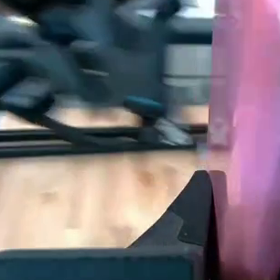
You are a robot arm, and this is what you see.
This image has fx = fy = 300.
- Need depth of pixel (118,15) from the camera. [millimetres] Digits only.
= 262
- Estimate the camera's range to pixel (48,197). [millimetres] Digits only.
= 590
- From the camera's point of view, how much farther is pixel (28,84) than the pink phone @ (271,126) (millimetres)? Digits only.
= 247
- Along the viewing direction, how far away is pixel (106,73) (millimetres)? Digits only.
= 275
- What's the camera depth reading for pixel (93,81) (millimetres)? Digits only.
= 279
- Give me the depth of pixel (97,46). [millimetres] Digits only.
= 266
